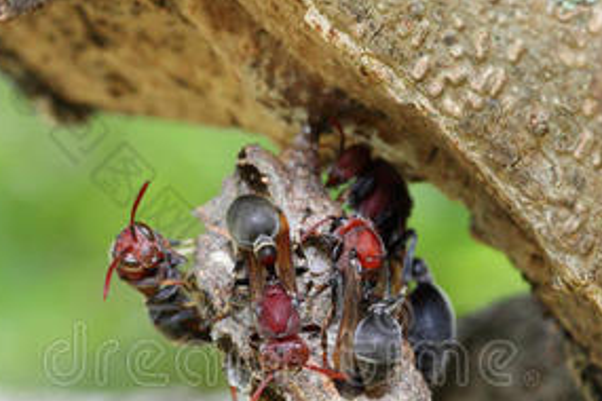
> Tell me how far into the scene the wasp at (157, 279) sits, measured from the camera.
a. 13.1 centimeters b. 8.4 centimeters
a
